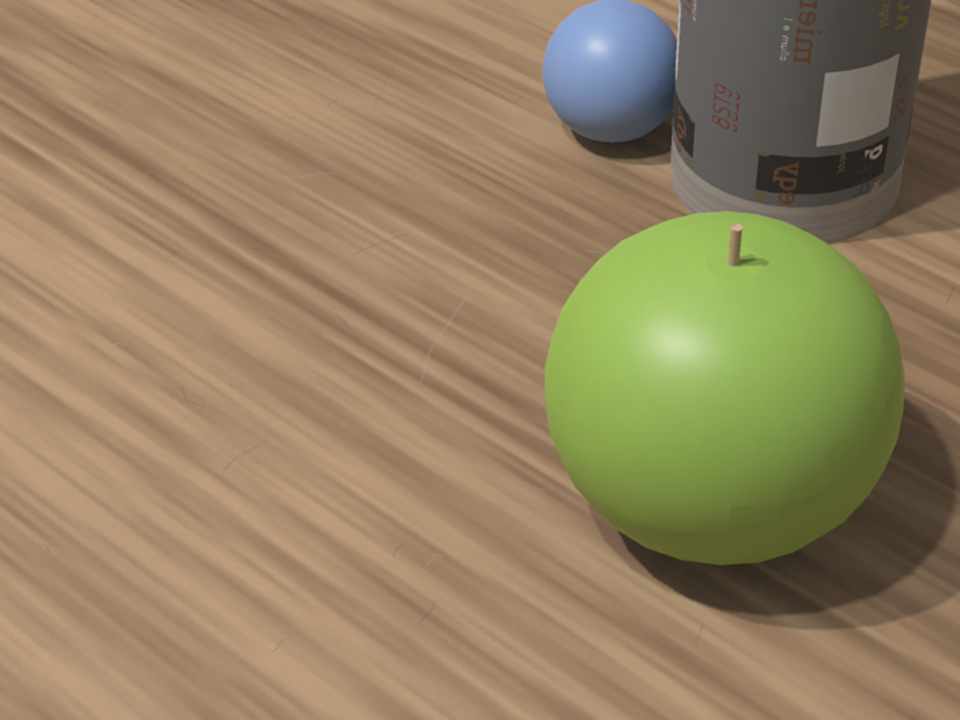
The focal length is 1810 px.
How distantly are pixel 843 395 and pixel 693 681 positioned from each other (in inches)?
2.96

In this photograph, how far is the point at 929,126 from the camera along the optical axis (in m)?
0.56

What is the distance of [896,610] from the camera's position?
1.397ft

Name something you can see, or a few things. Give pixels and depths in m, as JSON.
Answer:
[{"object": "ball", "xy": [611, 70], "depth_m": 0.528}]

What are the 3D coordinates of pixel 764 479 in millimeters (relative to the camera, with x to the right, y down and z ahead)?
(61, 26, 390)

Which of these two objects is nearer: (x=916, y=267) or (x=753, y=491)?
(x=753, y=491)

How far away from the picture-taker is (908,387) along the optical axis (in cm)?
47.9

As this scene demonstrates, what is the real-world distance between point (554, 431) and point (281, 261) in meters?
0.13

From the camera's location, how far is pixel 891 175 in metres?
0.52

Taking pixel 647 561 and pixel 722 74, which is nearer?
pixel 647 561

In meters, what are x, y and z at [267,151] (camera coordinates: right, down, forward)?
(-0.066, -0.064, 0.561)

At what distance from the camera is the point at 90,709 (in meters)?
0.41

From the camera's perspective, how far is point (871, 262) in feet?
1.69

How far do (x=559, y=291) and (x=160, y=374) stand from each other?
0.370 feet

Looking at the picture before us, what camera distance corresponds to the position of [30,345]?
50.0cm

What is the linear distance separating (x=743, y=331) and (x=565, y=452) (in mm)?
53

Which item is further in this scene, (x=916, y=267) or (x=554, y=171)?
(x=554, y=171)

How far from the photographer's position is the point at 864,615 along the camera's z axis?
16.73 inches
